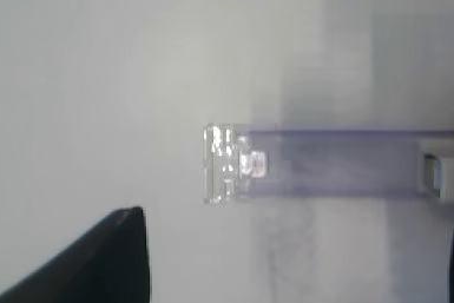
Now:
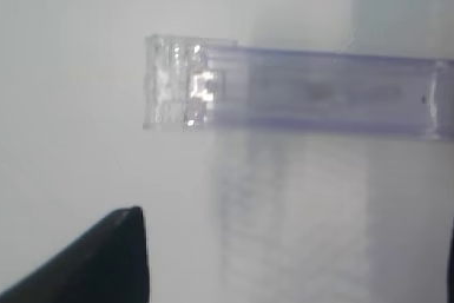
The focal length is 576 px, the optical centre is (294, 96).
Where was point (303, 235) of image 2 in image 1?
out of view
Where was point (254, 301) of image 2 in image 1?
out of view
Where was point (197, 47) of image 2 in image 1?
out of view
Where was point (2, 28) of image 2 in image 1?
out of view
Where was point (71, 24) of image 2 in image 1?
out of view
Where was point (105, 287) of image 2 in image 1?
on the gripper
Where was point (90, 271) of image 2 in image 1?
on the gripper
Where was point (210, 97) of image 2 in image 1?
out of view
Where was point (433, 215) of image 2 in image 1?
out of view
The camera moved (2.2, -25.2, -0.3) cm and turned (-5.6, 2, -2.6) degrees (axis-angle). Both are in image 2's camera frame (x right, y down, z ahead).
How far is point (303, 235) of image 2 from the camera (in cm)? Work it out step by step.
Same point in image 1: out of view, so can't triangulate
Estimated depth: about 26.5 cm
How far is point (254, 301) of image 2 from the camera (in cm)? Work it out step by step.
Same point in image 1: out of view, so can't triangulate
Estimated depth: about 27.0 cm
